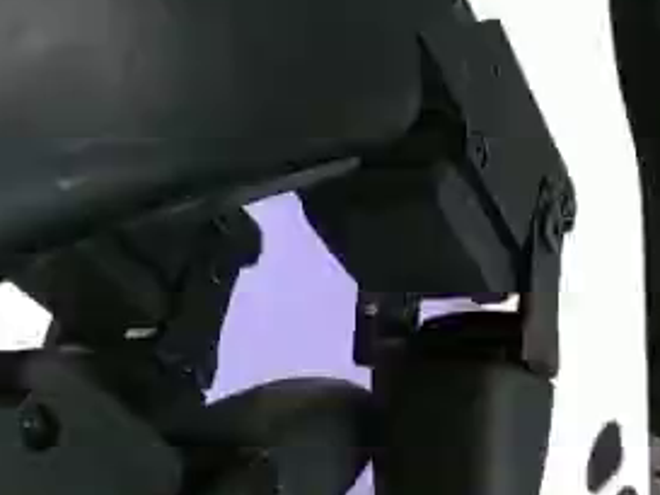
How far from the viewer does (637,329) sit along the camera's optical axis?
679 mm

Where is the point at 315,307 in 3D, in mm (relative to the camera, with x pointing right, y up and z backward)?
(-6, -26, -401)

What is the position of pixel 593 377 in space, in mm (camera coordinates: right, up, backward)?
(181, -89, -636)

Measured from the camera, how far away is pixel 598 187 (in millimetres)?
591

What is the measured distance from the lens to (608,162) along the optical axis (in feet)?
1.951

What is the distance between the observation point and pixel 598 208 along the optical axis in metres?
0.596

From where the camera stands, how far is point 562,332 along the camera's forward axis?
1.925 ft

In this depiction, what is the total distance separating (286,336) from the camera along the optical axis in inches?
15.37

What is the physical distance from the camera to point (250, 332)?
0.374 meters

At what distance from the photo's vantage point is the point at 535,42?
1.665 ft

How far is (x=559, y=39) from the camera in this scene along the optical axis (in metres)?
0.524
